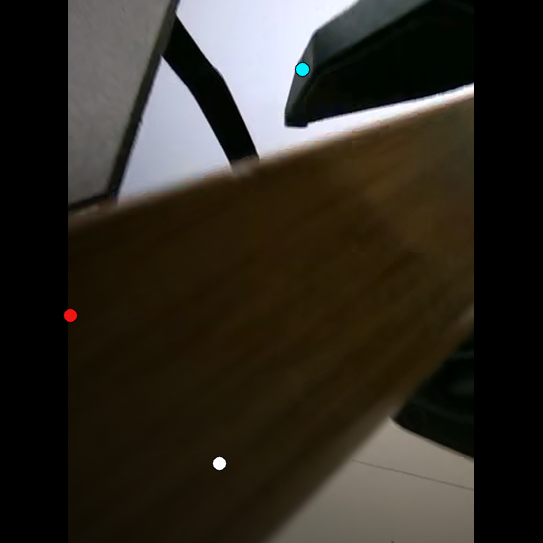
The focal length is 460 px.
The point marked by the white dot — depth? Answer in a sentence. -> In this image, the depth of the point marked by the white dot is roughly 0.050 m.
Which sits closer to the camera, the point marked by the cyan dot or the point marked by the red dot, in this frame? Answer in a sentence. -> When the point marked by the cyan dot and the point marked by the red dot are compared by distance to the camera, the closer is the point marked by the red dot.
